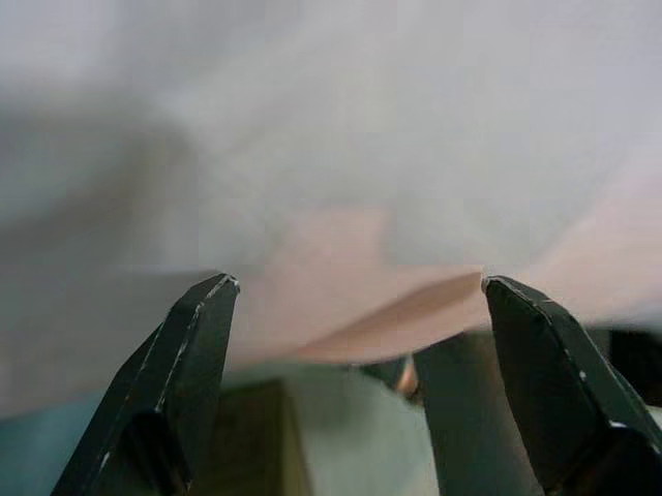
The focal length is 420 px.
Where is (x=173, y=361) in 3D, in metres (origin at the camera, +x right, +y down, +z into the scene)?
(-0.028, 0.020, 0.074)

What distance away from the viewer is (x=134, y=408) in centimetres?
6.6

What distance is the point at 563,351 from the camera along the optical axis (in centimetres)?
7.3

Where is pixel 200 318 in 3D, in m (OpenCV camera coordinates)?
(-0.026, 0.014, 0.082)

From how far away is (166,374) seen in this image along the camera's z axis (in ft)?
0.236

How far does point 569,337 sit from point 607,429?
1.7cm

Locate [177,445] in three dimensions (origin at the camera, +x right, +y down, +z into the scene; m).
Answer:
(-0.025, 0.032, 0.067)

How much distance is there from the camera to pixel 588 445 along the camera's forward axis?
6.7cm

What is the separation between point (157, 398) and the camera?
2.69 inches

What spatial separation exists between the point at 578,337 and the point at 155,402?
75 mm

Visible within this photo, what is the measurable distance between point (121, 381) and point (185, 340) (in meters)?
0.012

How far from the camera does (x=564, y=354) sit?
73 millimetres

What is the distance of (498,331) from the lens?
103 mm

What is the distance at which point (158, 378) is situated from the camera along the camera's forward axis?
71mm

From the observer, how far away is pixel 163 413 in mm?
67
